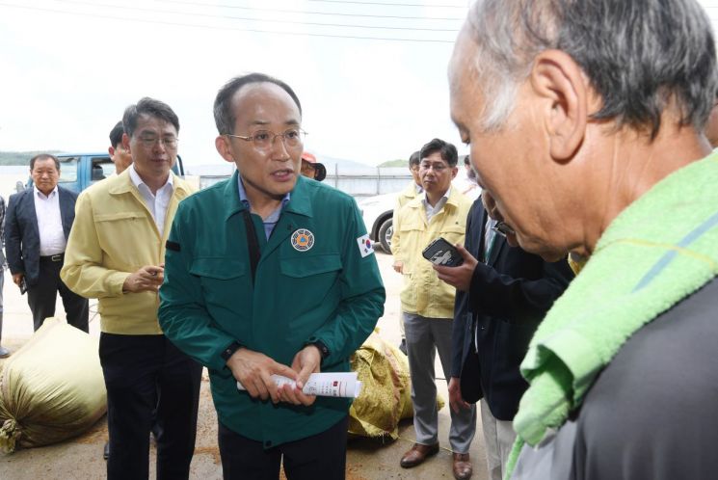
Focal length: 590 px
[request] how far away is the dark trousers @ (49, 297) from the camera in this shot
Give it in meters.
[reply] 3.76
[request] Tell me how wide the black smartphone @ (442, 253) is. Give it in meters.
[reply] 0.09
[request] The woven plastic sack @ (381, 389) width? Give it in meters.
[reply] 0.48
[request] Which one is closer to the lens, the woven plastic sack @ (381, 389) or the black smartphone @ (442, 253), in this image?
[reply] black smartphone
